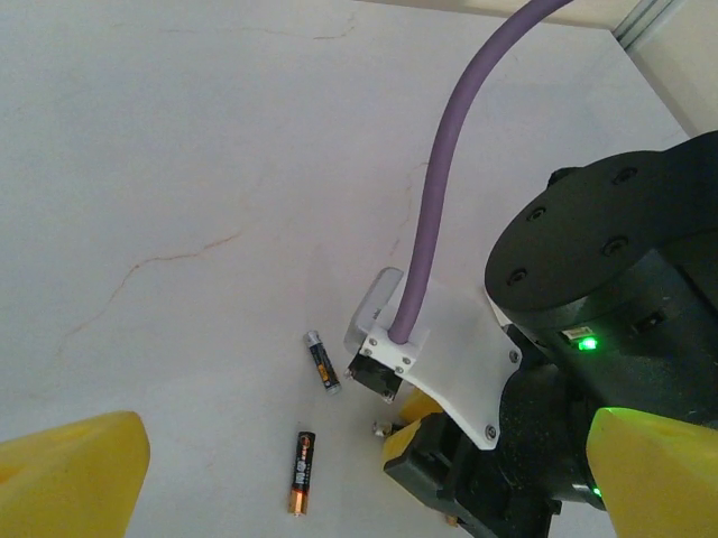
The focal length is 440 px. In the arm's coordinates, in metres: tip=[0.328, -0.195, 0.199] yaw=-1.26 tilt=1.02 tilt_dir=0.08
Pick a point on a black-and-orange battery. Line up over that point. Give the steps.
Black-and-orange battery: at (305, 442)
Spot straight below the gripper: (254, 491)
Offset right in the picture ≈ 0.025 m
Offset up in the picture ≈ 0.026 m
Picture right, in the arm's axes = (cos(yaw), sin(yaw)) = (cos(-1.26), sin(-1.26)) = (0.306, -0.952)
Picture up, in the arm's axes = (-sin(yaw), cos(yaw)) = (0.952, 0.306)
Move = offset right · picture right + offset up · picture up = 0.025 · (0.306, -0.952) + 0.026 · (0.952, 0.306) = (0.032, -0.016) m
New position = tip + move = (0.328, -0.195) + (0.032, -0.016) = (0.360, -0.211) m
Distance to move = √(0.032² + (-0.016)²) = 0.036 m
Lined up to begin with (within 0.02 m)? 0.036 ≥ 0.02, so no
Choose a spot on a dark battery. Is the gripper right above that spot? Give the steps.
Dark battery: at (325, 369)
Spot straight below the gripper: (254, 491)
Offset right in the picture ≈ 0.035 m
Offset up in the picture ≈ 0.070 m
Picture right, in the arm's axes = (cos(yaw), sin(yaw)) = (cos(-1.26), sin(-1.26)) = (0.306, -0.952)
Picture up, in the arm's axes = (-sin(yaw), cos(yaw)) = (0.952, 0.306)
Move = offset right · picture right + offset up · picture up = 0.035 · (0.306, -0.952) + 0.070 · (0.952, 0.306) = (0.077, -0.012) m
New position = tip + move = (0.328, -0.195) + (0.077, -0.012) = (0.405, -0.207) m
Distance to move = √(0.077² + (-0.012)²) = 0.078 m
Lined up (within 0.02 m)? 0.078 ≥ 0.02, so no
